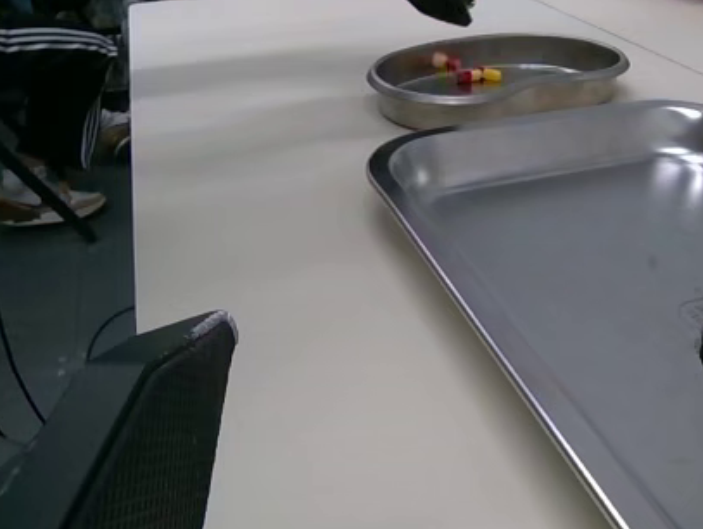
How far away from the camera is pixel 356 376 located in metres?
0.22

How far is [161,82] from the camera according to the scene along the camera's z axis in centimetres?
50.9

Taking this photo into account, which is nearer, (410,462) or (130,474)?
(130,474)

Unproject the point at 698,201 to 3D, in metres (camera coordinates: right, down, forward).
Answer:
(0.169, -0.031, 0.313)

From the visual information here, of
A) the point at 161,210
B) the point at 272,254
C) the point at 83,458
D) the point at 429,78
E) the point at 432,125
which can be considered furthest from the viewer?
the point at 429,78

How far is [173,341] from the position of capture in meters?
0.09

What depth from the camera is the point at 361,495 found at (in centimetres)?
18.3

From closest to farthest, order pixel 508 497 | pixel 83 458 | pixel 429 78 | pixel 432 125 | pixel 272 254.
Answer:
pixel 83 458, pixel 508 497, pixel 272 254, pixel 432 125, pixel 429 78

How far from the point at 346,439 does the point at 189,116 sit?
30.0cm

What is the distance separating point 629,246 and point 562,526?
153mm

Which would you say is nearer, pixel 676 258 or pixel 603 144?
pixel 676 258

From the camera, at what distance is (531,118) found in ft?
1.14

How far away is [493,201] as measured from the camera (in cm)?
32.2

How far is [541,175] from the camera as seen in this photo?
34.1cm

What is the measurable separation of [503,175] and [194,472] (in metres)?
0.28

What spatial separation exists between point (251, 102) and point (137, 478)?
1.353ft

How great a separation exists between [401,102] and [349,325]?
0.647ft

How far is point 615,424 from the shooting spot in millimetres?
198

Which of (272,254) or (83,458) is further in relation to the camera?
(272,254)

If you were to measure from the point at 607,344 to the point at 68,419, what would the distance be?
0.20 meters

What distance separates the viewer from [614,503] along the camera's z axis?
5.98 inches

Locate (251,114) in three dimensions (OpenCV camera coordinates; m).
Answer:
(-0.063, -0.094, 0.440)

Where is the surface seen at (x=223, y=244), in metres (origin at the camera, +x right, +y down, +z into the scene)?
(-0.056, -0.008, 0.305)
